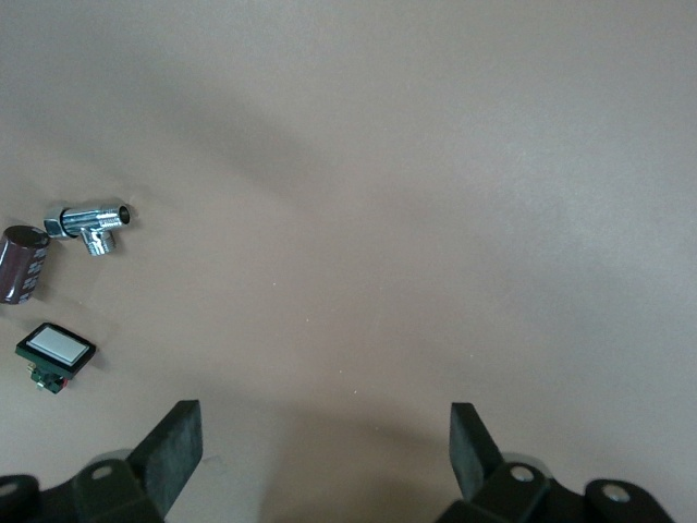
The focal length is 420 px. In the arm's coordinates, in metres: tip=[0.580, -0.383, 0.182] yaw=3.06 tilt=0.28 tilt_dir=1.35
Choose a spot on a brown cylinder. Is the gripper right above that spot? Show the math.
Brown cylinder: pixel (22, 265)
Where the gripper would land: (347, 259)
Offset right in the picture ≈ -0.255 m
Offset up in the picture ≈ 0.005 m
Picture right, in the arm's axes = (cos(yaw), sin(yaw)) = (cos(3.06), sin(3.06)) = (-0.997, 0.082)
Picture up, in the arm's axes = (-sin(yaw), cos(yaw)) = (-0.082, -0.997)
Move = offset right · picture right + offset up · picture up = -0.255 · (-0.997, 0.082) + 0.005 · (-0.082, -0.997) = (0.254, -0.026) m
Goal = tip + move = (0.580, -0.383) + (0.254, -0.026) = (0.834, -0.409) m
Distance to move = √(0.254² + (-0.026)²) = 0.255 m
Lined up (within 0.02 m)? 0.255 ≥ 0.02, so no
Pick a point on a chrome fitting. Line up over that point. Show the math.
Chrome fitting: pixel (90, 224)
Where the gripper would land: (347, 259)
Offset right in the picture ≈ -0.194 m
Offset up in the picture ≈ 0.036 m
Picture right, in the arm's axes = (cos(yaw), sin(yaw)) = (cos(3.06), sin(3.06)) = (-0.997, 0.082)
Picture up, in the arm's axes = (-sin(yaw), cos(yaw)) = (-0.082, -0.997)
Move = offset right · picture right + offset up · picture up = -0.194 · (-0.997, 0.082) + 0.036 · (-0.082, -0.997) = (0.190, -0.052) m
Goal = tip + move = (0.580, -0.383) + (0.190, -0.052) = (0.770, -0.435) m
Distance to move = √(0.190² + (-0.052)²) = 0.197 m
Lined up before moving (within 0.02 m)? 0.197 ≥ 0.02, so no
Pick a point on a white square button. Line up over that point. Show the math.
White square button: pixel (54, 352)
Where the gripper would land: (347, 259)
Offset right in the picture ≈ -0.252 m
Offset up in the picture ≈ -0.075 m
Picture right, in the arm's axes = (cos(yaw), sin(yaw)) = (cos(3.06), sin(3.06)) = (-0.997, 0.082)
Picture up, in the arm's axes = (-sin(yaw), cos(yaw)) = (-0.082, -0.997)
Move = offset right · picture right + offset up · picture up = -0.252 · (-0.997, 0.082) + (-0.075) · (-0.082, -0.997) = (0.257, 0.054) m
Goal = tip + move = (0.580, -0.383) + (0.257, 0.054) = (0.837, -0.329) m
Distance to move = √(0.257² + 0.054²) = 0.263 m
Lined up before moving (within 0.02 m)? 0.263 ≥ 0.02, so no
